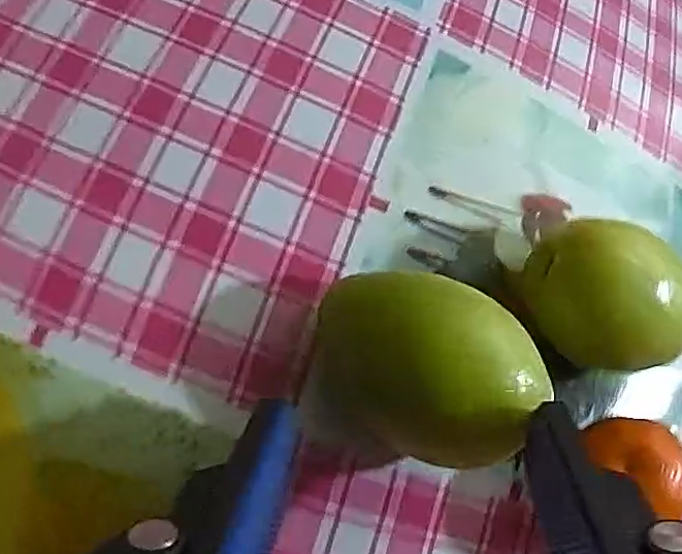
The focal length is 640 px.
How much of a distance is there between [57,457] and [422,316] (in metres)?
0.085

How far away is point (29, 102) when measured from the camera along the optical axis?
0.472 ft

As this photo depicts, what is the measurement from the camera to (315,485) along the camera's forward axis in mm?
142

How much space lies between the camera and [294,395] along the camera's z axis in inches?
5.76

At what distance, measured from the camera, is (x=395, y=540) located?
0.471ft

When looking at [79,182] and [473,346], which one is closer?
[473,346]

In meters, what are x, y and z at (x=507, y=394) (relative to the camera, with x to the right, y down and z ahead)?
(0.031, 0.023, 0.117)

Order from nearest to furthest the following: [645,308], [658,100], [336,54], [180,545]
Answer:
[180,545]
[645,308]
[336,54]
[658,100]

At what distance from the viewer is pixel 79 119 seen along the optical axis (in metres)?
0.147

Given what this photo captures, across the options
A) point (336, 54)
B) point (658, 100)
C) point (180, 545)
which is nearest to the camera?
point (180, 545)

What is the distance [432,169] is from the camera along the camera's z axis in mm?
172

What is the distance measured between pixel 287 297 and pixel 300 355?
0.56 inches

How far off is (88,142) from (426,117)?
93 mm

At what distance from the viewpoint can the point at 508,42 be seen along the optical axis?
19.2 cm

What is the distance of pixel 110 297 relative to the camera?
0.457 feet

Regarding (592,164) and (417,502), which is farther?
(592,164)

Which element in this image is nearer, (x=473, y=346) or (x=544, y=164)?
(x=473, y=346)

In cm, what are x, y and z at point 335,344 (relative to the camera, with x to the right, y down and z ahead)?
(-0.1, 1.4, 13.0)

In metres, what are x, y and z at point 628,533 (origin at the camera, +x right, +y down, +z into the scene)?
(0.039, 0.036, 0.075)

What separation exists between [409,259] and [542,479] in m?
0.075

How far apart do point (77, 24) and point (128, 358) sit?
0.297 feet

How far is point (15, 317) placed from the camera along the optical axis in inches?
5.17

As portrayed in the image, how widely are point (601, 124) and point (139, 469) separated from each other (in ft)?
0.572
